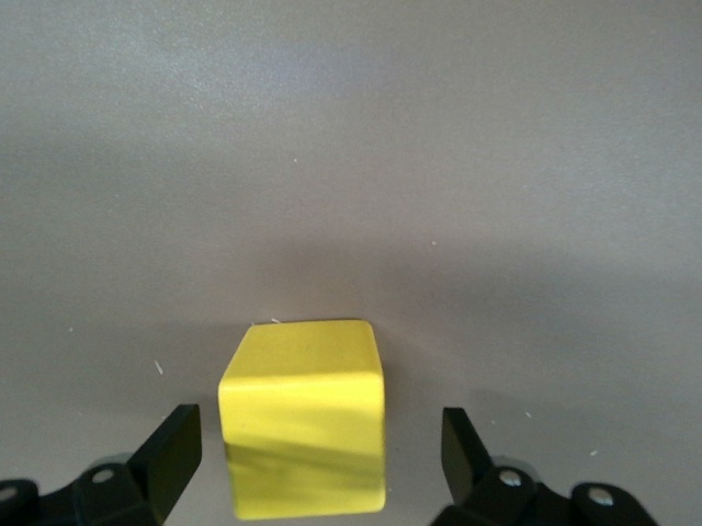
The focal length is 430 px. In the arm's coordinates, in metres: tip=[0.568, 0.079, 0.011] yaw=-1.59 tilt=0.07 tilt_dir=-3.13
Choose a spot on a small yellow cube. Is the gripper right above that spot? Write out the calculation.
Small yellow cube: at (305, 429)
Going straight down, the gripper lands at: (325, 419)
Offset right in the image ≈ -0.003 m
Offset up in the image ≈ 0.016 m, ignoring height (the point only appears below the landing spot because of the viewpoint)
Image right, in the arm's axes = (cos(yaw), sin(yaw)) = (cos(-1.59), sin(-1.59)) = (-0.019, -1.000)
Image up, in the arm's axes = (-sin(yaw), cos(yaw)) = (1.000, -0.019)
Move = offset right * image right + offset up * image up = -0.003 * (-0.019, -1.000) + 0.016 * (1.000, -0.019) = (0.016, 0.003) m
Target = tip + move = (0.568, 0.079) + (0.016, 0.003) = (0.584, 0.082) m
Length of the move = sqrt(0.016^2 + 0.003^2) = 0.016 m
Lined up (within 0.02 m)? 0.016 < 0.02, so yes
